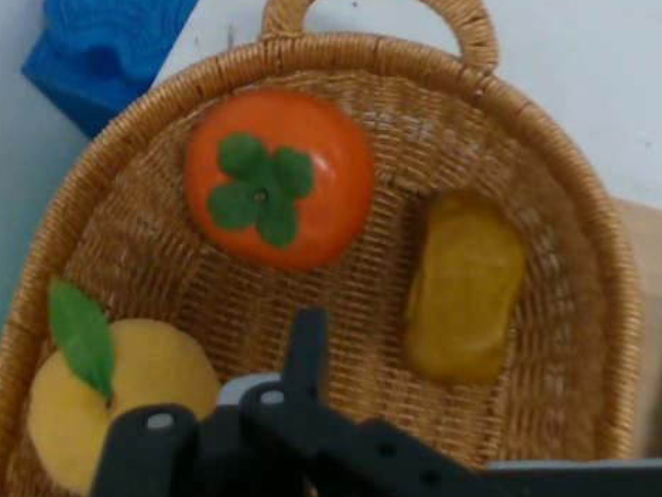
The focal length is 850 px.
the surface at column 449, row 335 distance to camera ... 0.371 meters
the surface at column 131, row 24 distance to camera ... 0.569 meters
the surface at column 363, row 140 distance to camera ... 0.396 meters
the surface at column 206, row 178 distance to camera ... 0.383 meters
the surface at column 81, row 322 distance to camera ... 0.367 meters
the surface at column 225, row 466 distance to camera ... 0.131 meters
